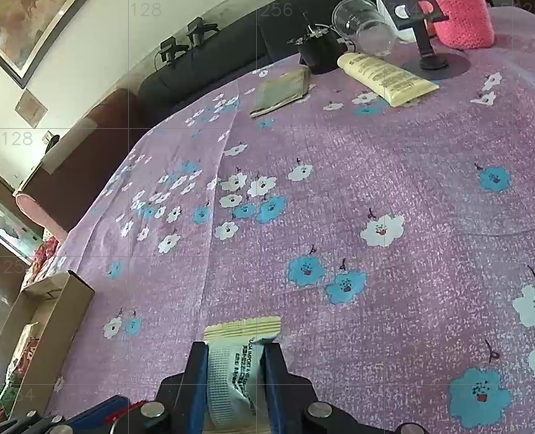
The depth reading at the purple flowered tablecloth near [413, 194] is seventeen centimetres.
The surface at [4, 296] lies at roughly two hundred twelve centimetres from the camera.
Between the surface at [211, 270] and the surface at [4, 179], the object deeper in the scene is the surface at [4, 179].
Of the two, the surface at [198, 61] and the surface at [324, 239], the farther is the surface at [198, 61].
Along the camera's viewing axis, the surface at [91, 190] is one hundred thirty-five centimetres out.
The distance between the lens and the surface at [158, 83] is one hundred forty-six centimetres.
